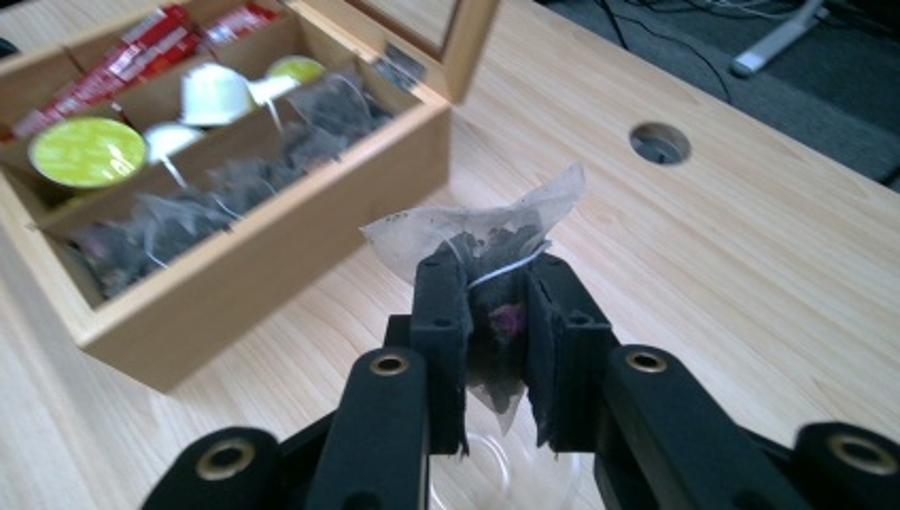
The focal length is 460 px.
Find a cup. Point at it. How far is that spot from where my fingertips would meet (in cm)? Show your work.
Where the fingertips would meet: at (485, 281), depth ≈ 11.2 cm
Cup: at (217, 100), depth ≈ 29.2 cm
Ahead = object depth − fingertip depth = 29.2 − 11.2 = 18.0 cm
Right of the fingertips ≈ -15.6 cm
Down from the fingertips ≈ -10.4 cm
Straight-line distance = √(ahead² + right² + down²) = √(18.0² + (-15.6)² + (-10.4)²) = 26.0 cm
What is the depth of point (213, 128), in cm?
29.9
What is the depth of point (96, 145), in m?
0.268
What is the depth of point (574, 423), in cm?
7.8
